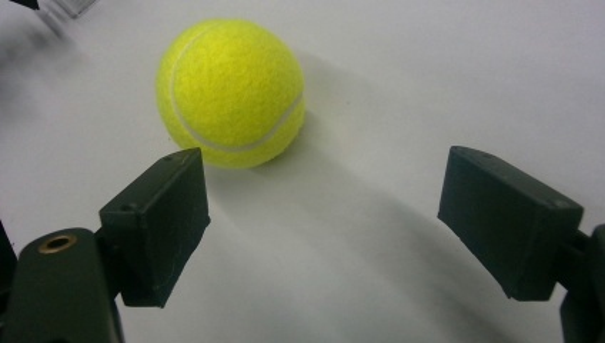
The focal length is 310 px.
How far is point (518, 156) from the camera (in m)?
0.124
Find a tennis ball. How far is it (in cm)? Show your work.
Location: (231, 92)
Endpoints: (230, 19), (230, 166)
Apparent size = 166 - 19 = 147 px
Actual size ≈ 5.8 cm
Distance from the camera = focal length × actual size / apparent size = 310 × 5.8 / 147 = 12.2 cm
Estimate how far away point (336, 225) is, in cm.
13.5
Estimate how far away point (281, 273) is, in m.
0.132
